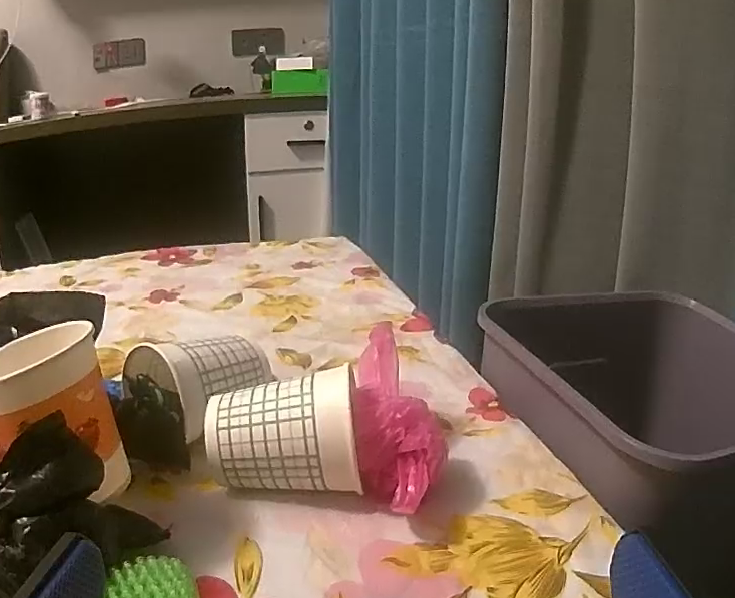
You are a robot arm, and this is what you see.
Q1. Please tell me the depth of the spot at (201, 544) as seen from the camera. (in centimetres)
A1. That's 26.2 centimetres.

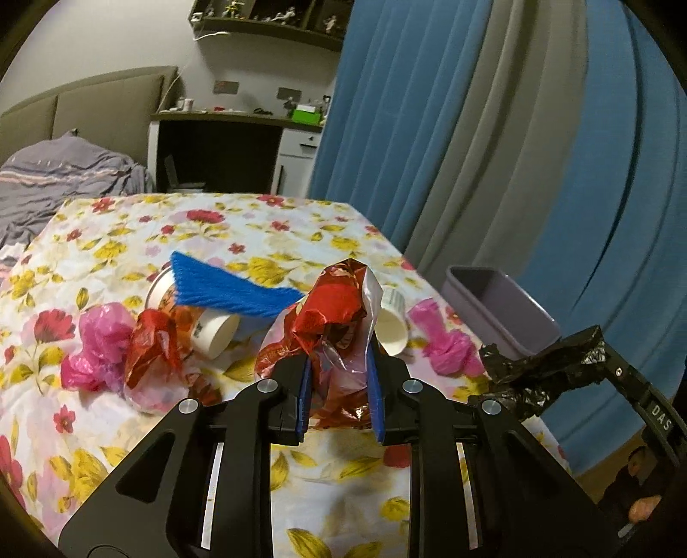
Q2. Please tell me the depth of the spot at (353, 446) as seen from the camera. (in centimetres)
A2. That's 19.0 centimetres.

